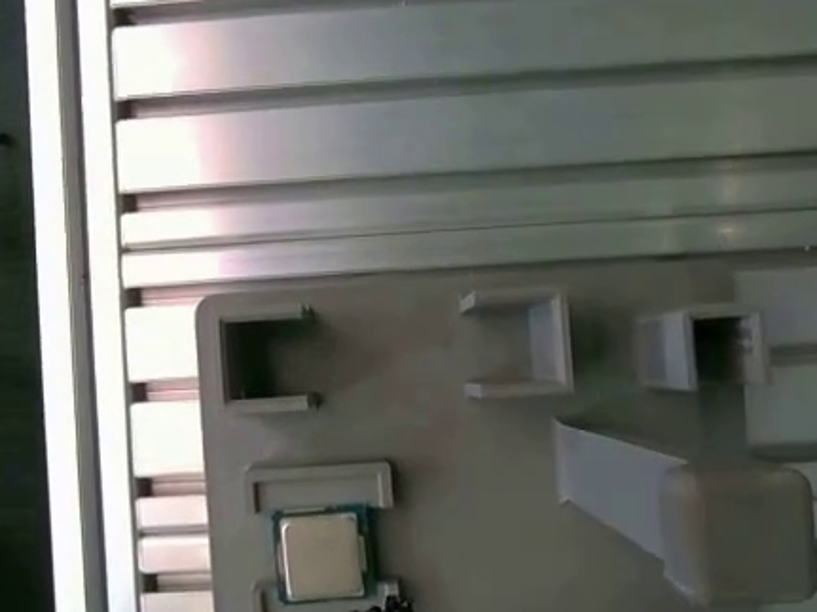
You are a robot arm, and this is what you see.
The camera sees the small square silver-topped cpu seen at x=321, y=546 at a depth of 0.290 metres.
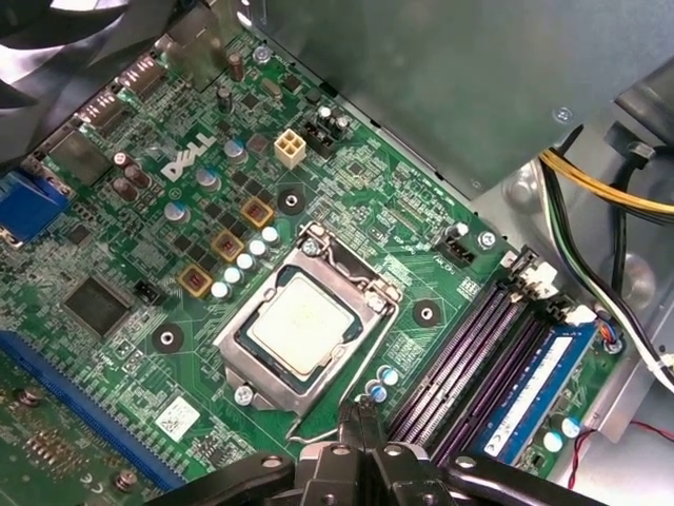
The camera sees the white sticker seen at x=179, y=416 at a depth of 0.160 metres.
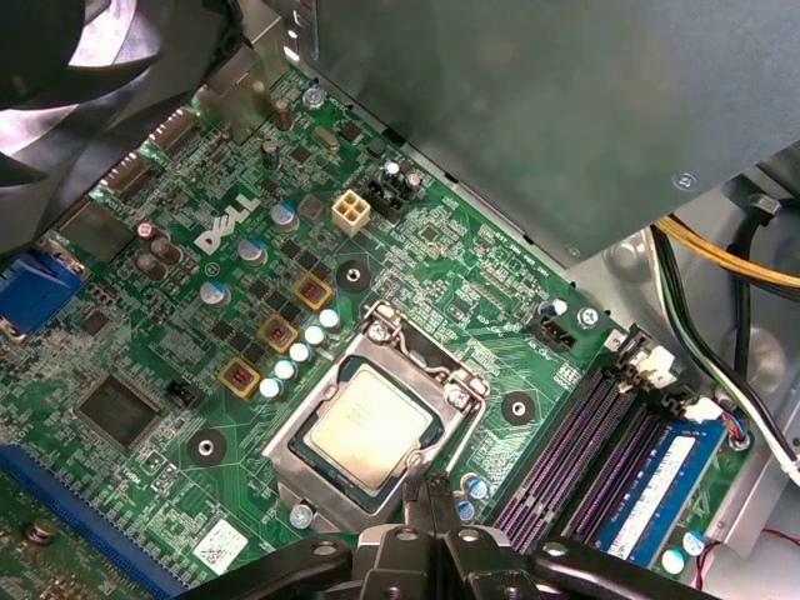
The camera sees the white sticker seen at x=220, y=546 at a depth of 0.155 metres.
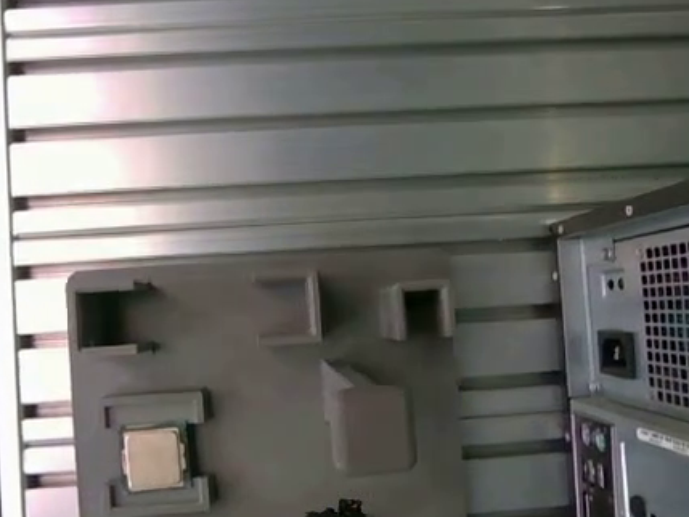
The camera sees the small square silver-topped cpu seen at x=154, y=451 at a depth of 0.344 metres.
